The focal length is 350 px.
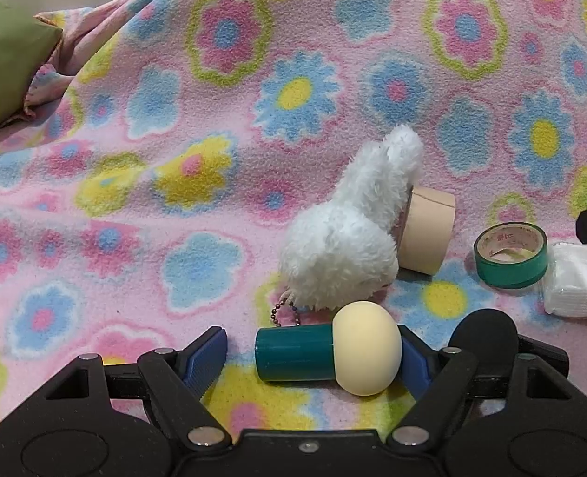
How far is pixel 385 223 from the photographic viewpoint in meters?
0.162

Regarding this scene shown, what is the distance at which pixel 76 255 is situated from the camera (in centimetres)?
18.4

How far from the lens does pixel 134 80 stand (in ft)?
0.805

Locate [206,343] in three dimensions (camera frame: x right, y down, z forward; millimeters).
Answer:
(-33, 39, 121)

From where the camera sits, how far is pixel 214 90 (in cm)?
23.8

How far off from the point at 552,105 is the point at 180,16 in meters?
0.294

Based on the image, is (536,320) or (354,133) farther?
(354,133)

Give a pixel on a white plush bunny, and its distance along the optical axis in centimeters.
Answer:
[344,248], 13.9 centimeters

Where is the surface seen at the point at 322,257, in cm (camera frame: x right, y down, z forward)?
(1.2, 0.8, 13.9)

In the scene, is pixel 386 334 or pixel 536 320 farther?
pixel 536 320

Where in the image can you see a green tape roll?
(511, 255)

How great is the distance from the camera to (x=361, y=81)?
21.4cm

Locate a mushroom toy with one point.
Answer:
(330,359)

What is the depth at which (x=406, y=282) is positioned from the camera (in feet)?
0.610

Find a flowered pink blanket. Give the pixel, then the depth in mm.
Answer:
(168, 182), 217 mm

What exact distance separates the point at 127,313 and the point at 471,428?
0.542 feet

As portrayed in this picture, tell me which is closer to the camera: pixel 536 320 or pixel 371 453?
pixel 371 453

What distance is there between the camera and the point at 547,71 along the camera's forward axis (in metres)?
0.192

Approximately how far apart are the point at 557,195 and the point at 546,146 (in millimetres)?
38

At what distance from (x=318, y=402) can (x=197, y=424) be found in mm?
77

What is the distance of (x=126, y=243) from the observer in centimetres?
19.4

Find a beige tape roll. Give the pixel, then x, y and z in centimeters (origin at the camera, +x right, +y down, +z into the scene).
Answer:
(428, 234), at (6.9, -0.3, 16.8)
